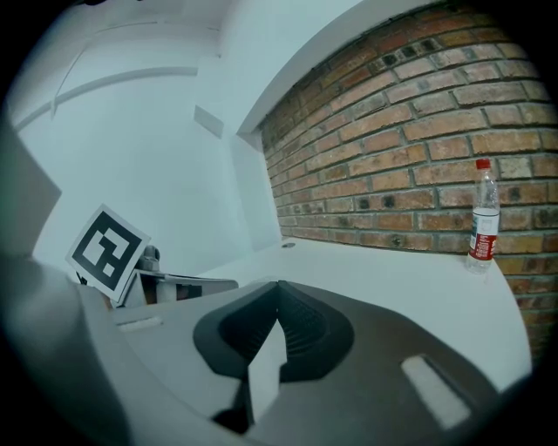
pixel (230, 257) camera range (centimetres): 78.8
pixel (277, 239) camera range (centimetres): 80.3
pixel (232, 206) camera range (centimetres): 79.0
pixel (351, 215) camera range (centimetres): 42.1
